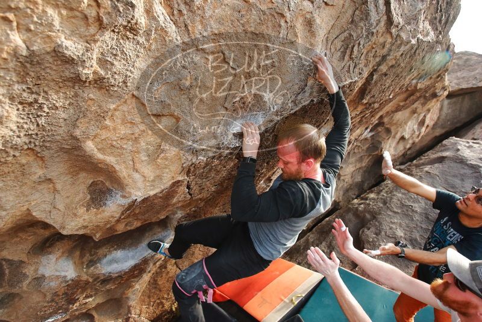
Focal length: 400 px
For the spot at <52, 120> and the spot at <350, 72>, which is farther from the camera?
Answer:
Farther: the spot at <350, 72>
For the black long-sleeve shirt and the spot at <11, 39>, which is farther from the camera?
Answer:
Farther: the black long-sleeve shirt
Estimate depth: the spot at <203, 114>.
Answer:
Approximately 1.80 metres.
From the black long-sleeve shirt seen at <290, 195>, how far is the spot at <203, 114>?
Answer:
Around 0.53 metres.
